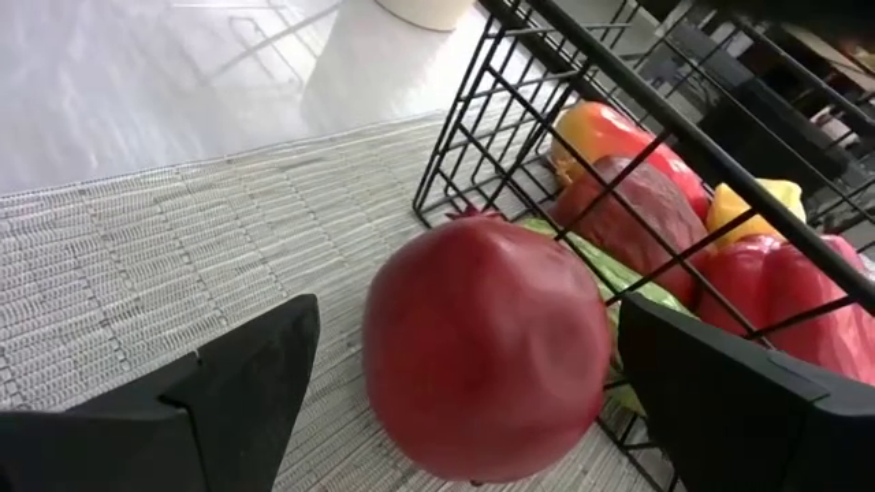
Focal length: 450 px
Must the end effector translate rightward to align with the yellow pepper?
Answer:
Yes
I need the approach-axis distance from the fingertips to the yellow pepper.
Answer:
Roughly 12.5 centimeters
